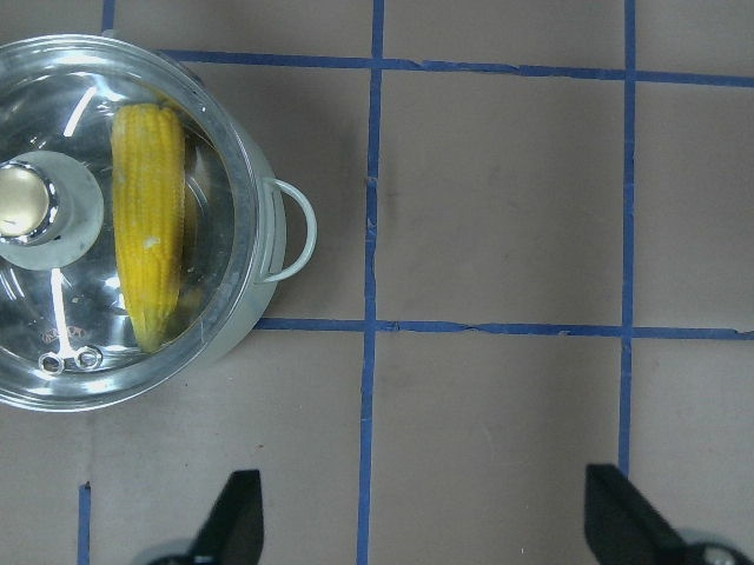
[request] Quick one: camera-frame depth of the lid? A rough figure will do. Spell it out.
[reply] three hundred ninety-three millimetres
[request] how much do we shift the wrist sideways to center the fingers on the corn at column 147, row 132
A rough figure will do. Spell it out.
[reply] left: one hundred eighty millimetres
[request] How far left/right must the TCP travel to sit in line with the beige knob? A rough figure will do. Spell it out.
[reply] left: two hundred four millimetres
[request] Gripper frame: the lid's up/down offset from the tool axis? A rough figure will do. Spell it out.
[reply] up: one hundred eight millimetres
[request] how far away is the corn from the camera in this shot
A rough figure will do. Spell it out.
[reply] three hundred ninety-two millimetres
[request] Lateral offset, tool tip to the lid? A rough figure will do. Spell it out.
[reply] left: one hundred ninety-three millimetres
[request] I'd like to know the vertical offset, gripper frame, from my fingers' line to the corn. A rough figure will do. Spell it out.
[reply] up: one hundred forty-four millimetres
